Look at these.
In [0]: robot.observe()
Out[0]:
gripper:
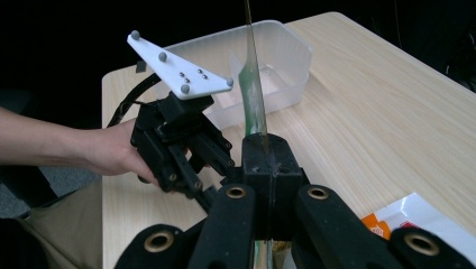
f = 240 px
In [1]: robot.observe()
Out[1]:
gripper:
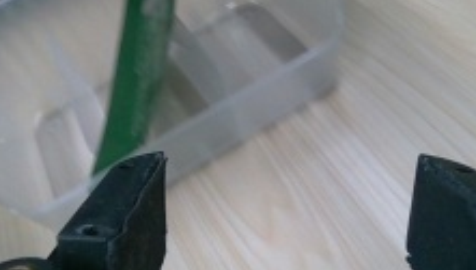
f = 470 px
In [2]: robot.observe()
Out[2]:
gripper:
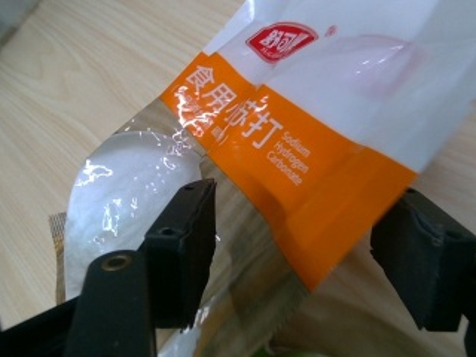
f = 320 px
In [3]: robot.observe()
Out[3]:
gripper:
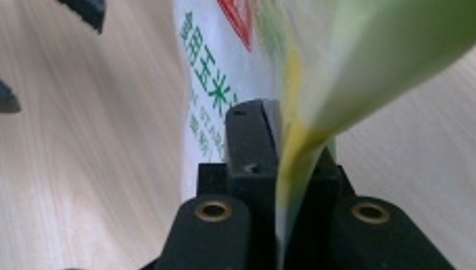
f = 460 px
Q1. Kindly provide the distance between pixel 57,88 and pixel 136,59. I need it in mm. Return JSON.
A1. {"estimate_mm": 57}

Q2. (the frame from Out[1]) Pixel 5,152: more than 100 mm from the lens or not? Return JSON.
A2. {"estimate": true}

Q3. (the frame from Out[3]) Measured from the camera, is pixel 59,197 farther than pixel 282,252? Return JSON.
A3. {"estimate": true}

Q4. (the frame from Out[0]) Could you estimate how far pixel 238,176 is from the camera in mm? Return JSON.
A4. {"estimate_mm": 92}

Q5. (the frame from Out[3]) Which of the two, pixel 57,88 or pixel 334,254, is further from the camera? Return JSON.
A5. {"estimate": "pixel 57,88"}

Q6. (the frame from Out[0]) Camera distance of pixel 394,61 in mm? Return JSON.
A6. {"estimate_mm": 477}

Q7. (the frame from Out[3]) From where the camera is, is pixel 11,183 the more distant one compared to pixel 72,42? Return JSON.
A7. {"estimate": false}

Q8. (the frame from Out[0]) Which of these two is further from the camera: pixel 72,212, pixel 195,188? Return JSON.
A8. {"estimate": "pixel 72,212"}

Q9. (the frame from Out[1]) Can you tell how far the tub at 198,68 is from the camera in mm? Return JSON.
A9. {"estimate_mm": 363}

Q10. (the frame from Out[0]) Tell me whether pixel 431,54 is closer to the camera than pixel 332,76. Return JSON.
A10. {"estimate": false}

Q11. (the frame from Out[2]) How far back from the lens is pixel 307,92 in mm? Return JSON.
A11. {"estimate_mm": 115}

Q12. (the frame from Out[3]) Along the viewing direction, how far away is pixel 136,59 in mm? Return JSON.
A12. {"estimate_mm": 301}

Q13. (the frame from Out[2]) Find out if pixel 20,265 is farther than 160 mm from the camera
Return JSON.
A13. {"estimate": true}

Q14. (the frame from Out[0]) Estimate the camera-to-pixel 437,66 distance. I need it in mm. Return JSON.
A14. {"estimate_mm": 1261}

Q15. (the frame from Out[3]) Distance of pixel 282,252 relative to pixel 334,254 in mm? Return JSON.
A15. {"estimate_mm": 12}

